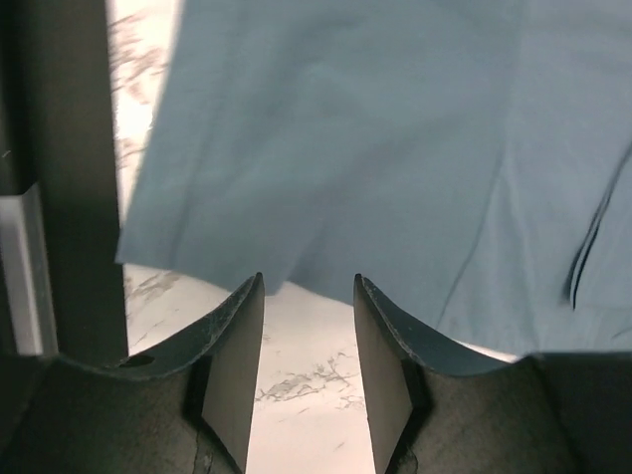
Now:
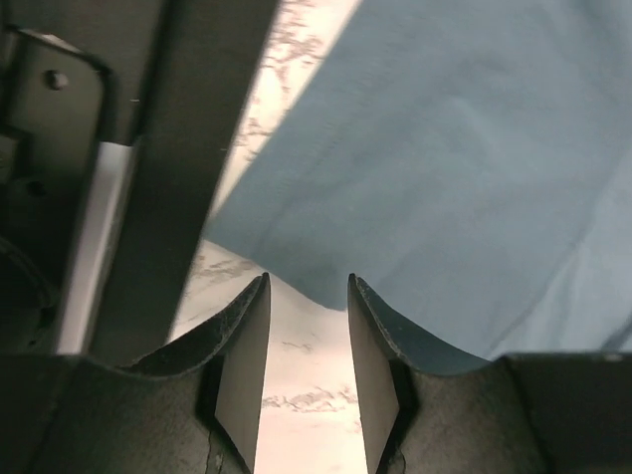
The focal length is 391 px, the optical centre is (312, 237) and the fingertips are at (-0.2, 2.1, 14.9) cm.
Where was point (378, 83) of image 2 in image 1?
[229, 72]
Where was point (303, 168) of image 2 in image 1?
[188, 172]
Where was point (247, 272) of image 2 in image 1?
[178, 282]
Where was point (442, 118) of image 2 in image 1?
[306, 86]
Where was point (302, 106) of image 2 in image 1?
[164, 114]
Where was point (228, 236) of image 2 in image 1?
[142, 253]
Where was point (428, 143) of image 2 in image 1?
[301, 114]
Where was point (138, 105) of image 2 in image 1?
[11, 155]
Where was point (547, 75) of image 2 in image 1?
[398, 18]
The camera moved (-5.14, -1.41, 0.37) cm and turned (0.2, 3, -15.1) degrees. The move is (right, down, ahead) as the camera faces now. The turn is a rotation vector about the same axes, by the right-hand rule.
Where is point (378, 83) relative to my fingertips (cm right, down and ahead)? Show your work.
Same point in image 1: (229, 72)
Lens distortion: small
Corrected for the turn = (229, 72) rotated by (-0.2, -3, 15.1) degrees = (254, 53)
Shift in x = 254 − 378 = -124 px
Pixels from centre = 254 − 312 = -58 px
Depth = (focal length × move right − pixels from centre × move ahead) ÷ shift = (391 × (-5.14) − (-58) × 0.37) ÷ (-124) = (-2009.74 − (-21.46)) ÷ (-124) = -1988.28 ÷ (-124) = 16.0 cm
Right of the camera = (x − centre x) × depth ÷ focal length = (378 − 312) × 16.0 ÷ 391 = 2.7 cm
Down from the camera = (y − centre y) × depth ÷ focal length = (83 − 237) × 16.0 ÷ 391 = -6.3 cm
From the fingertips = (right, down, depth) − fingertips = (2.7, -6.3, 16.0) − (-0.2, 2.1, 14.9) = (2.9, -8.4, 1.1) cm
Between the fingers? no
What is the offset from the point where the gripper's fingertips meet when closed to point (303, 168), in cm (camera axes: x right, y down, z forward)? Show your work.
Same point in image 1: (188, 172)
Lens distortion: small
Corrected for the turn = (188, 172) rotated by (-0.2, -3, 15.1) degrees = (187, 139)
Shift in x = 187 − 303 = -116 px
Pixels from centre = 187 − 312 = -125 px
Depth = (focal length × move right − pixels from centre × move ahead) ÷ shift = (391 × (-5.14) − (-125) × 0.37) ÷ (-116) = (-2009.74 − (-46.25)) ÷ (-116) = -1963.49 ÷ (-116) = 16.9 cm
Right of the camera = (x − centre x) × depth ÷ focal length = (303 − 312) × 16.9 ÷ 391 = -0.4 cm
Down from the camera = (y − centre y) × depth ÷ focal length = (168 − 237) × 16.9 ÷ 391 = -3.0 cm
From the fingertips = (right, down, depth) − fingertips = (-0.4, -3.0, 16.9) − (-0.2, 2.1, 14.9) = (-0.2, -5.1, 2.0) cm
Between the fingers? no
